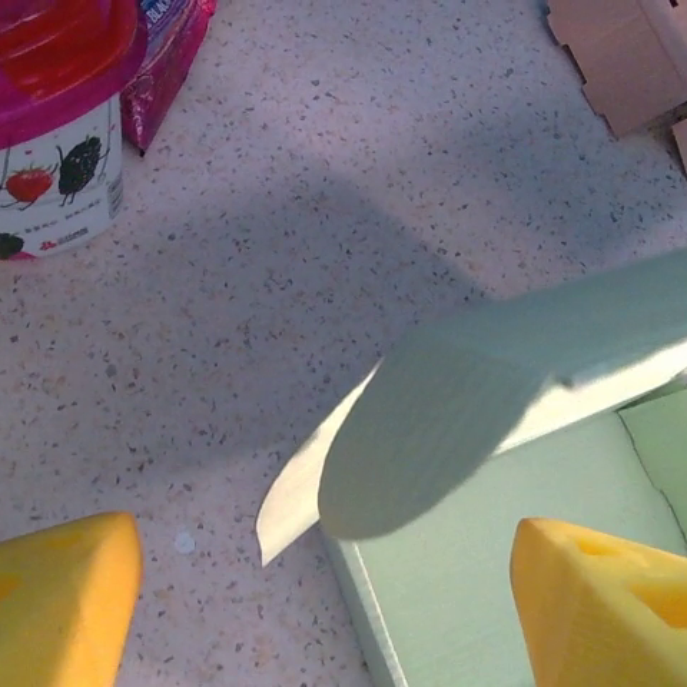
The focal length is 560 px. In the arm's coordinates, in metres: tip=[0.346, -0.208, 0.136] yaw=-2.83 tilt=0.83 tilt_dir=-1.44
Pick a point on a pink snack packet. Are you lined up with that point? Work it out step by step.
Pink snack packet: pixel (176, 22)
Spot straight below the gripper: (265, 543)
Error right in the picture ~ -0.049 m
Error up in the picture ~ 0.214 m
Picture right, in the arm's axes = (cos(yaw), sin(yaw)) = (cos(-2.83), sin(-2.83)) = (-0.952, -0.307)
Picture up, in the arm's axes = (-sin(yaw), cos(yaw)) = (0.307, -0.952)
Move = error right * picture right + error up * picture up = -0.049 * (-0.952, -0.307) + 0.214 * (0.307, -0.952) = (0.112, -0.189) m
Goal = tip + move = (0.346, -0.208) + (0.112, -0.189) = (0.458, -0.397) m
Length of the move = sqrt(0.112**2 + (-0.189)**2) = 0.220 m
Lined up (within 0.02 m)? 0.220 >= 0.02, so no
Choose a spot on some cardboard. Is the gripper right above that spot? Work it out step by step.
Cardboard: pixel (650, 56)
Spot straight below the gripper: (265, 543)
Error right in the picture ~ 0.190 m
Error up in the picture ~ 0.239 m
Picture right, in the arm's axes = (cos(yaw), sin(yaw)) = (cos(-2.83), sin(-2.83)) = (-0.952, -0.307)
Picture up, in the arm's axes = (-sin(yaw), cos(yaw)) = (0.307, -0.952)
Move = error right * picture right + error up * picture up = 0.190 * (-0.952, -0.307) + 0.239 * (0.307, -0.952) = (-0.108, -0.286) m
Goal = tip + move = (0.346, -0.208) + (-0.108, -0.286) = (0.238, -0.494) m
Length of the move = sqrt((-0.108)**2 + (-0.286)**2) = 0.306 m
Lined up (within 0.02 m)? 0.306 >= 0.02, so no
